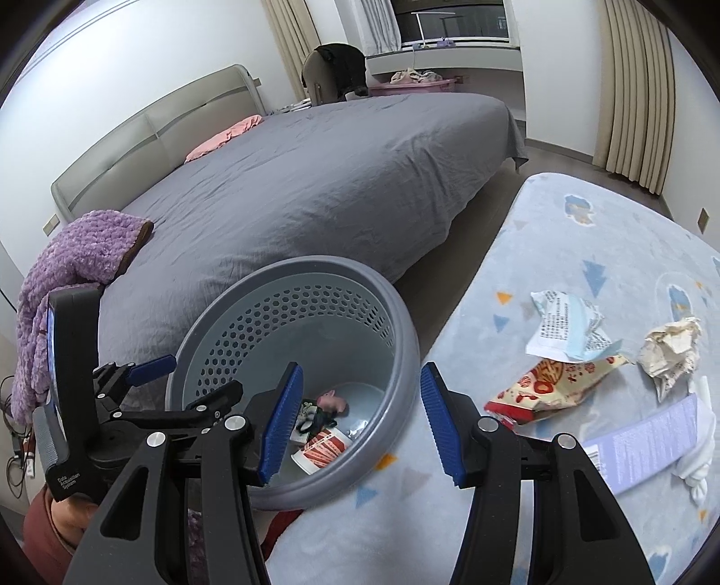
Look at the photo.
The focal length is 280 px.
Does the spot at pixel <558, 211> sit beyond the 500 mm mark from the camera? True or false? False.
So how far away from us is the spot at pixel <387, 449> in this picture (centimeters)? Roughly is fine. 17 cm.
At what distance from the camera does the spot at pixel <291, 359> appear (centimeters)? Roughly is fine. 41 cm.
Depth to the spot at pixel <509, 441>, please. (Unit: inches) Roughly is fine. 3 in.
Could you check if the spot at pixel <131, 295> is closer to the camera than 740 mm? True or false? True.
